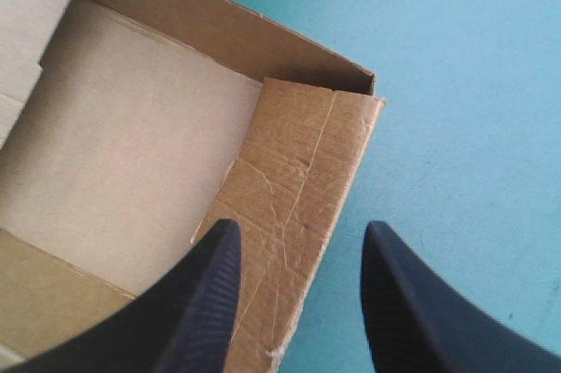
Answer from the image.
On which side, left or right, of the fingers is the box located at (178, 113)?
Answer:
Left!
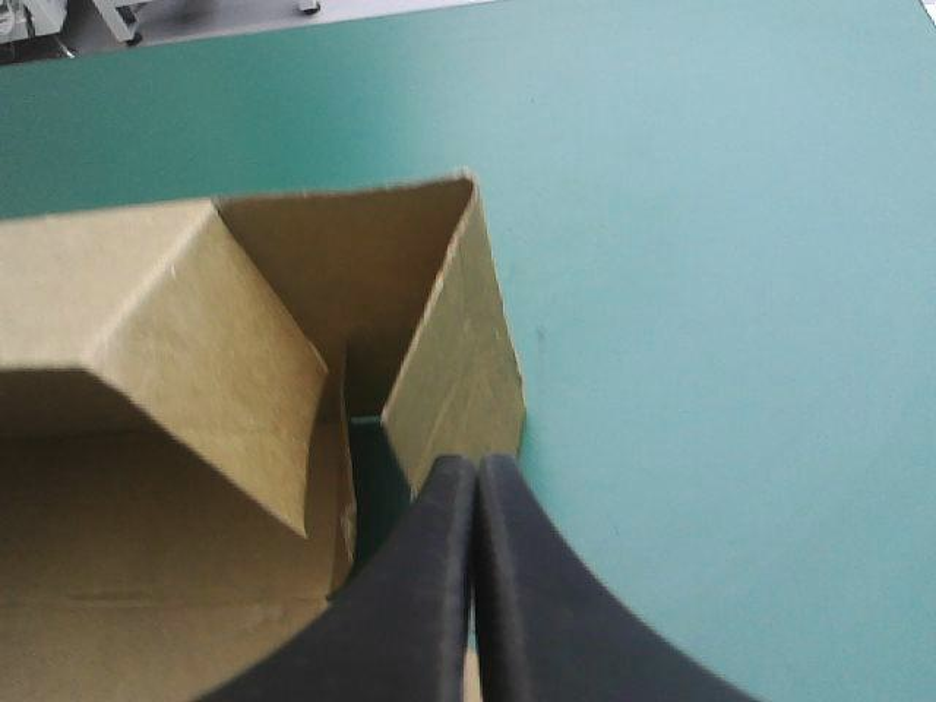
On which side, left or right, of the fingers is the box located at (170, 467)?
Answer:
Left!
